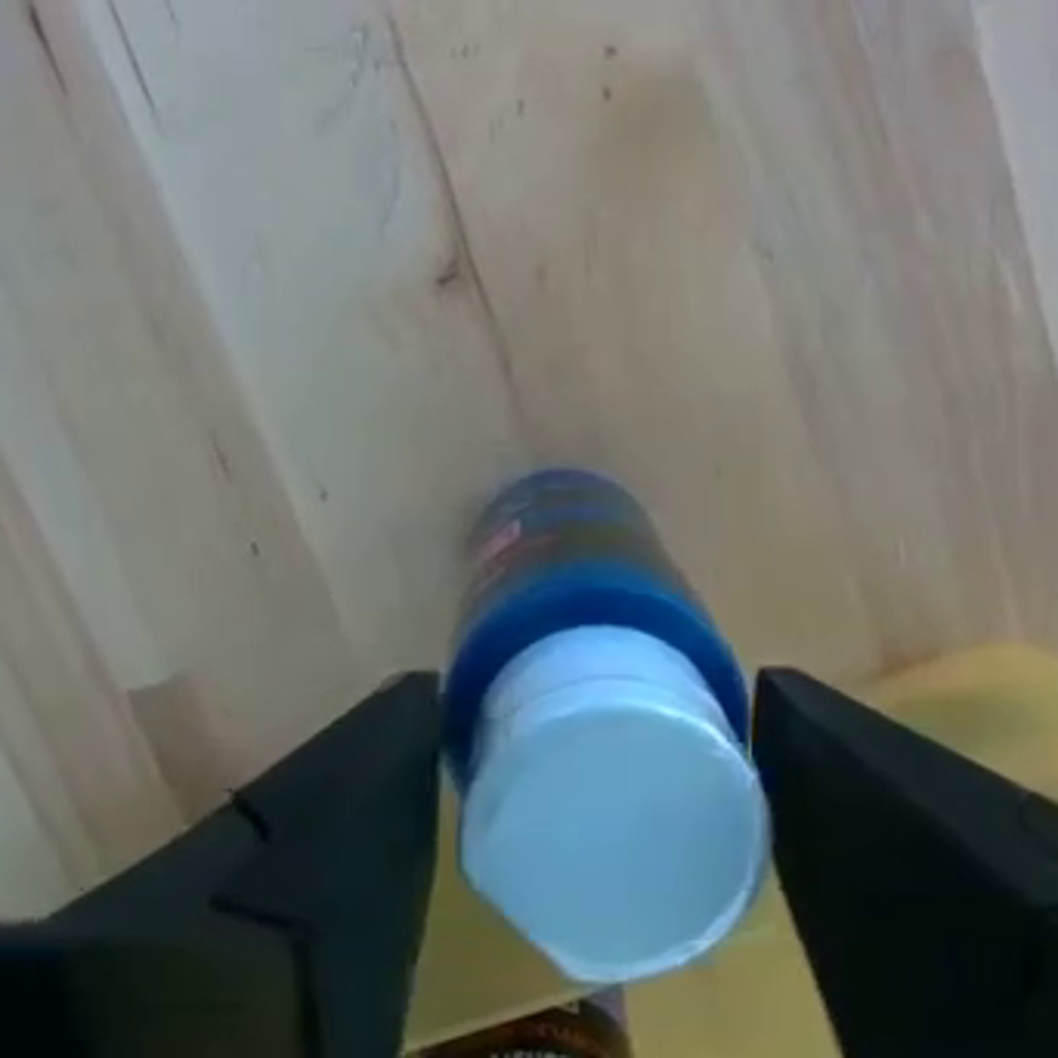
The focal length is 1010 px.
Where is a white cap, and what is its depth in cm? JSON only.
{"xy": [614, 818], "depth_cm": 8.5}
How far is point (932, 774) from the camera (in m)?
0.080
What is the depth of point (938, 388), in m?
0.175
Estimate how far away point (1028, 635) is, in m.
0.185
